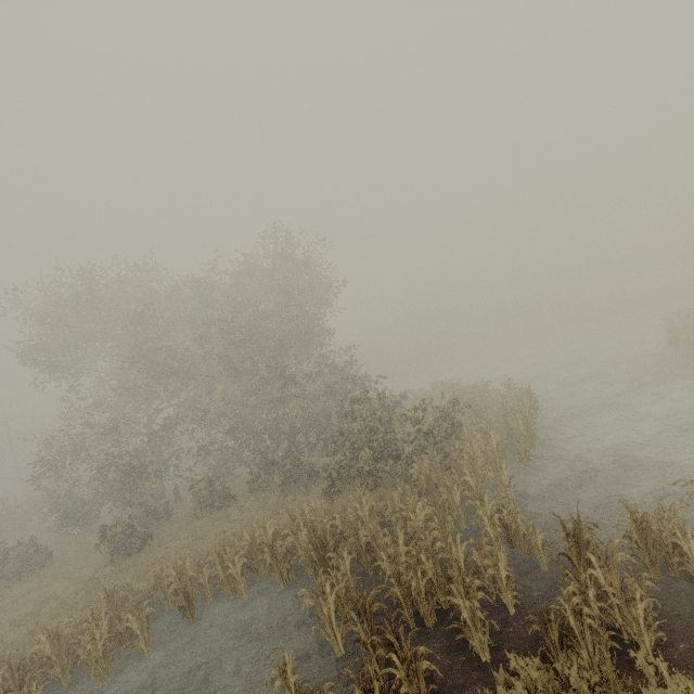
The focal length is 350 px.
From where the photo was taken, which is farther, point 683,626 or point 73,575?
point 73,575

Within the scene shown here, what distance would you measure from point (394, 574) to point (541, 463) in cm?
930

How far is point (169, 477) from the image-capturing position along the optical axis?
21062mm

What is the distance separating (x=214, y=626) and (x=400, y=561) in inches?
264

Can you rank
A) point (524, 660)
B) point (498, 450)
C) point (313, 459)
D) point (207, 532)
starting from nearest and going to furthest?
point (524, 660) < point (498, 450) < point (207, 532) < point (313, 459)

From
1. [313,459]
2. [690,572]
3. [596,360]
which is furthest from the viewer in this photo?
[596,360]

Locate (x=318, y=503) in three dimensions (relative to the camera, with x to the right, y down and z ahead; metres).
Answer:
(-1.14, 6.20, 13.73)

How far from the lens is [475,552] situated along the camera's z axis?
8.66 m

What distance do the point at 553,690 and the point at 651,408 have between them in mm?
15366

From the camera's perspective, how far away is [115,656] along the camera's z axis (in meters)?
10.9

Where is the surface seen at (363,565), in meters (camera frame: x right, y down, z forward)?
(0.52, 6.70, 10.63)

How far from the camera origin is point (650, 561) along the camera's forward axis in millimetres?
7613

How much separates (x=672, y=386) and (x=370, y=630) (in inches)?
800

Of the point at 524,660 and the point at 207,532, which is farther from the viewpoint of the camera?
the point at 207,532

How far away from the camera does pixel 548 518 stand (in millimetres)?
10859

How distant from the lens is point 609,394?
20109 mm

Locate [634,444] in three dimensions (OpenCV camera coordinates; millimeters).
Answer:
(11402, 3844, 13742)

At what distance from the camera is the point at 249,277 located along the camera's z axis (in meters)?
24.1

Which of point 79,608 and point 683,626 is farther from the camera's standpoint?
point 79,608

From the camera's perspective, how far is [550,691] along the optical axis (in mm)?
6023

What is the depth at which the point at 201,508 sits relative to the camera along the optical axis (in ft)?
66.8
